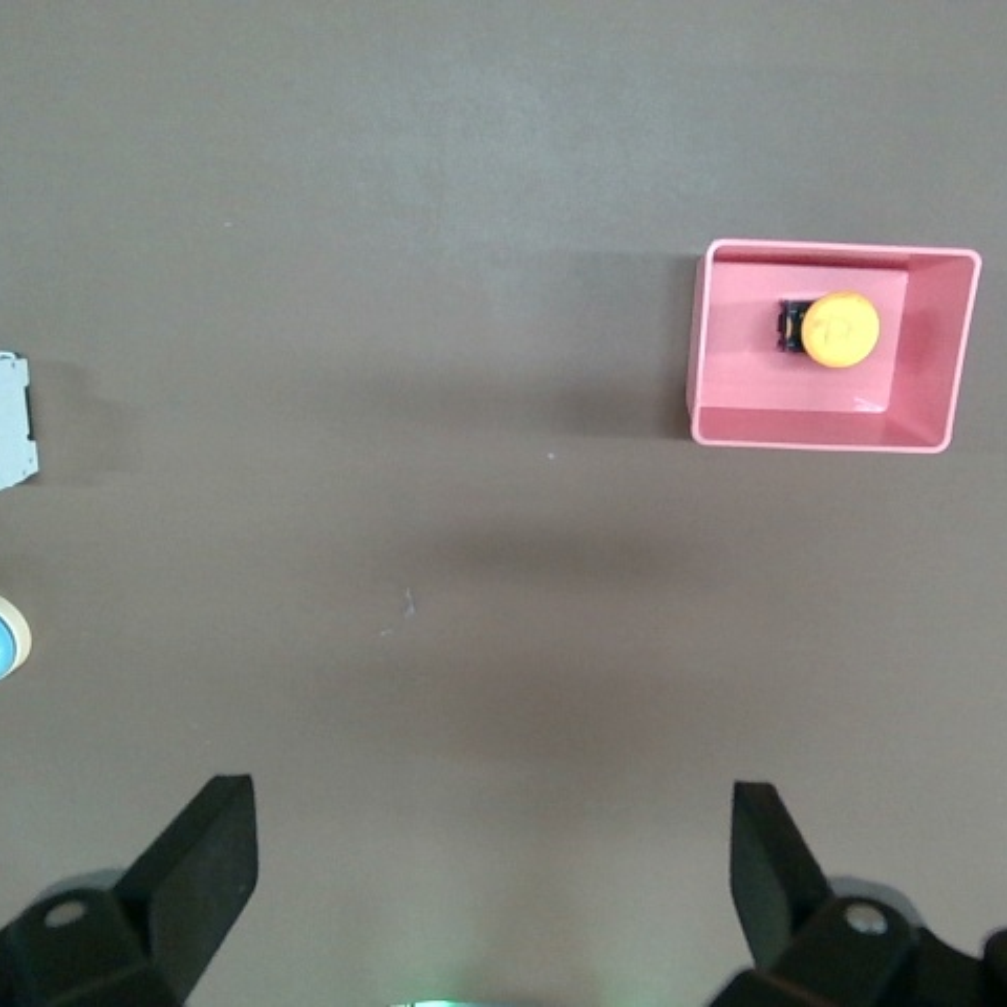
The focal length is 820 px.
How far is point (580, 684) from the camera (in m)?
0.56
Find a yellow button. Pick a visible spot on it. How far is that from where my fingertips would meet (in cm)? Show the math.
Where the fingertips would meet: pixel (501, 802), depth: about 16.4 cm
Yellow button: pixel (840, 326), depth: about 41.5 cm
Forward = object depth - fingertip depth = 41.5 - 16.4 = 25.1 cm
Right of the fingertips: about 15.7 cm
Down from the fingertips: about -15.2 cm
Distance = sqrt(forward^2 + right^2 + down^2) = sqrt(25.1^2 + 15.7^2 + (-15.2)^2) = 33.3 cm
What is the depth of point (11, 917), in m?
0.62
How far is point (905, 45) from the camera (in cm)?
45.1
